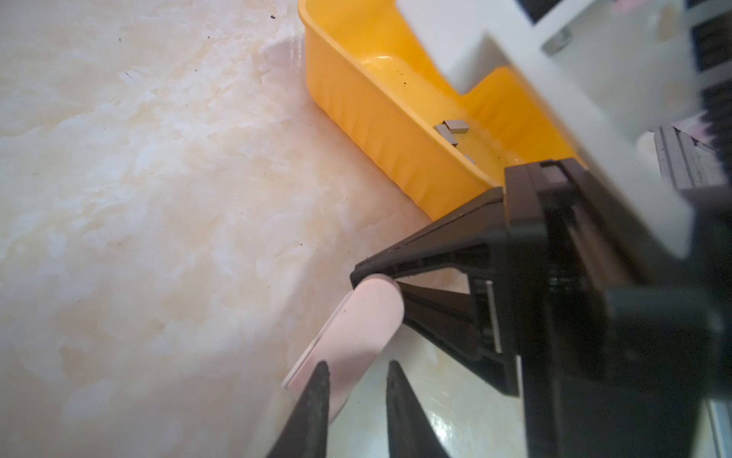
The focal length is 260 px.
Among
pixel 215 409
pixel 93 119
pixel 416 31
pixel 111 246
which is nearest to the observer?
pixel 416 31

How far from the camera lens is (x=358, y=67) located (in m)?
0.17

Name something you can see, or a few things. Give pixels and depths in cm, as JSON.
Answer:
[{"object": "pink stapler", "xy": [356, 316], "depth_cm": 11.0}, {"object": "yellow tub", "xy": [377, 118], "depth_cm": 17.9}, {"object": "staples", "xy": [455, 126], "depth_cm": 26.2}, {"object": "counter", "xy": [158, 198], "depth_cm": 16.2}]

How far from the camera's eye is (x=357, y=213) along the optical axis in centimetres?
19.2

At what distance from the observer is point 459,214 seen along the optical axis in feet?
0.34

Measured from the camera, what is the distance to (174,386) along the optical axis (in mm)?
120

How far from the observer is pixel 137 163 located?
6.72 inches

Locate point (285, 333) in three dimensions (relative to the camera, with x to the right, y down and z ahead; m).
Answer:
(-0.039, 0.054, 0.142)

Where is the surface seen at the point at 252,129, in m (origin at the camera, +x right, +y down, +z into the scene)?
(-0.085, -0.075, 0.208)

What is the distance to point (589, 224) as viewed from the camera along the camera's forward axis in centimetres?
6.9

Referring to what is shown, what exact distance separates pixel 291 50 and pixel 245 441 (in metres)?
0.32

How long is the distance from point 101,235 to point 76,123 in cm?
9.1

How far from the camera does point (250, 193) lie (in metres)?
0.18

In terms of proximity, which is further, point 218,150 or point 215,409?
point 218,150

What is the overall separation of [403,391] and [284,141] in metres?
0.19

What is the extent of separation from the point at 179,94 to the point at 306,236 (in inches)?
6.21

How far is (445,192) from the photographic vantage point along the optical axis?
169mm

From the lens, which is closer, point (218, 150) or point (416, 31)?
point (416, 31)
